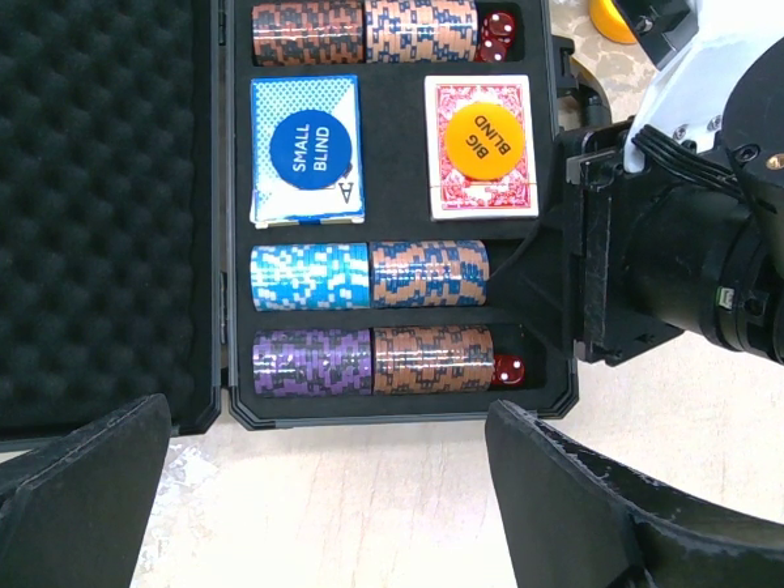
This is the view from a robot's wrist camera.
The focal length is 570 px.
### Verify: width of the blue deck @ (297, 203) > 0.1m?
No.

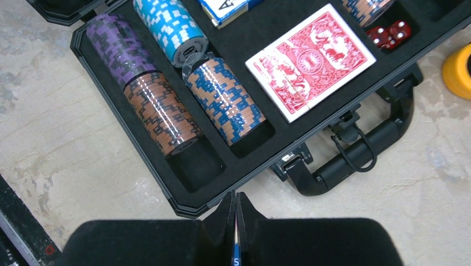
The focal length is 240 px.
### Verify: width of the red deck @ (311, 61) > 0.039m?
Yes.

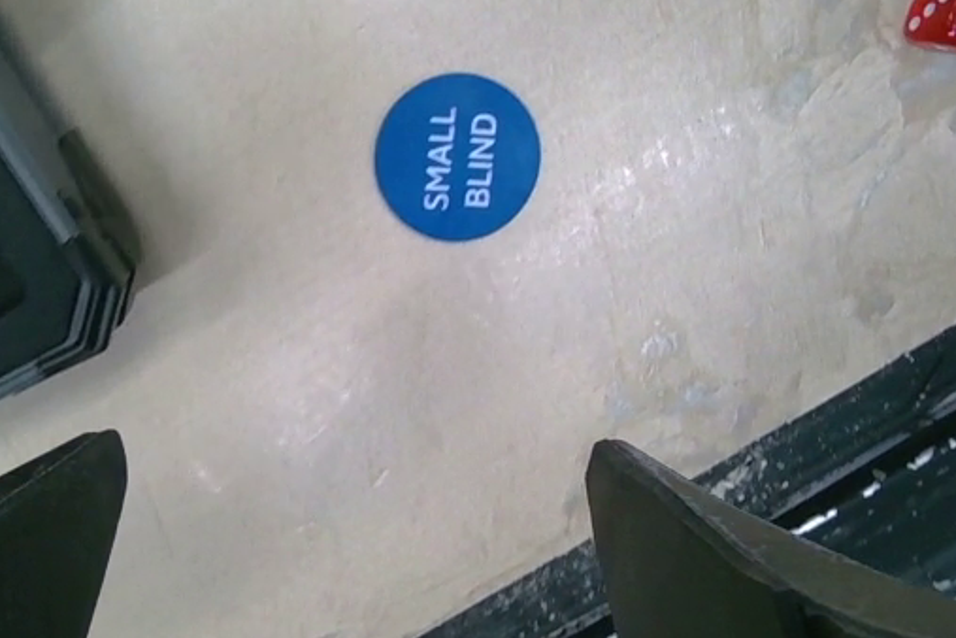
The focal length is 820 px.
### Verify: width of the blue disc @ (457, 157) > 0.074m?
No.

